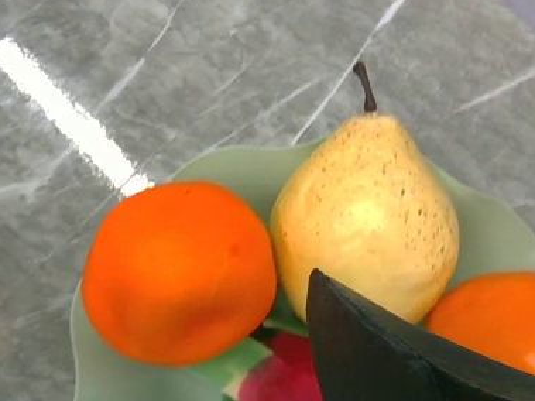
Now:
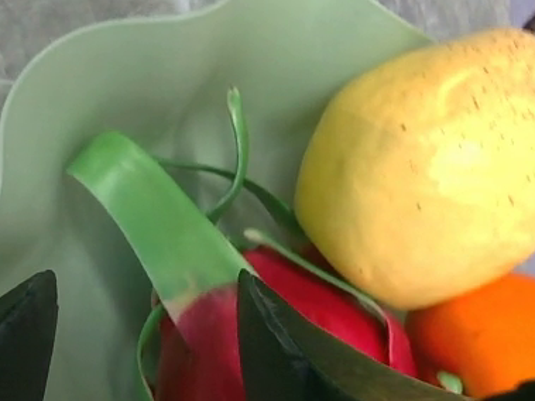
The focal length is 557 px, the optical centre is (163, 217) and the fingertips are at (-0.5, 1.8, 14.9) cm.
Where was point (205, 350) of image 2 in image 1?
out of view
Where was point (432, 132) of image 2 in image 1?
[300, 229]
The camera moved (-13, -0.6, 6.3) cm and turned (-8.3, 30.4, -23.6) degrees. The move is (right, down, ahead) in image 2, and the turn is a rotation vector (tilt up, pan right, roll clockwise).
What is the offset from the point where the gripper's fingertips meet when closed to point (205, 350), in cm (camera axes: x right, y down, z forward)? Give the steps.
In image 1: out of view, so can't triangulate
Depth ~ 17.0 cm
Right of the camera = (x - centre x) * depth / focal length = (205 - 163) * 17.0 / 557 = 1.3 cm
Down from the camera = (y - centre y) * depth / focal length = (350 - 217) * 17.0 / 557 = 4.1 cm
Offset = (right, down, depth) - fingertips = (1.3, 4.1, 17.0) - (-0.5, 1.8, 14.9) = (1.8, 2.3, 2.1) cm
Between the fingers? no
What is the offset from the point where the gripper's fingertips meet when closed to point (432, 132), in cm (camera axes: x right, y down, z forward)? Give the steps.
In image 1: (300, 229)
Lens distortion: small
Corrected for the turn = (300, 229) rotated by (8.3, -30.4, 23.6) degrees = (6, 141)
Parallax in x = 6 - 432 = -426 px
Pixels from centre = 6 - 163 = -157 px
Depth = (focal length * move right - pixels from centre * move ahead) / parallax = (557 * (-13) - (-157) * 6.3) / (-426) = (-7241 - (-989.1)) / (-426) = -6251.9 / (-426) = 14.7 cm
Right of the camera = (x - centre x) * depth / focal length = (432 - 163) * 14.7 / 557 = 7.1 cm
Down from the camera = (y - centre y) * depth / focal length = (132 - 217) * 14.7 / 557 = -2.2 cm
Offset = (right, down, depth) - fingertips = (7.1, -2.2, 14.7) - (-0.5, 1.8, 14.9) = (7.6, -4.0, -0.2) cm
Between the fingers? no
